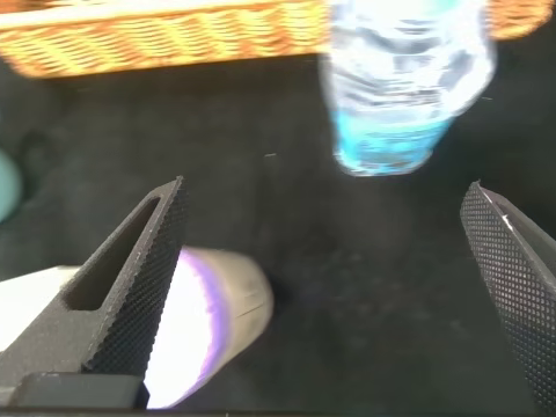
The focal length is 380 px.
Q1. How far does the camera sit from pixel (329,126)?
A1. Approximately 262 millimeters

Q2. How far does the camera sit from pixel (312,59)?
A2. Approximately 271 millimeters

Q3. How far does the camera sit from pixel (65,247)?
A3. Approximately 289 millimeters

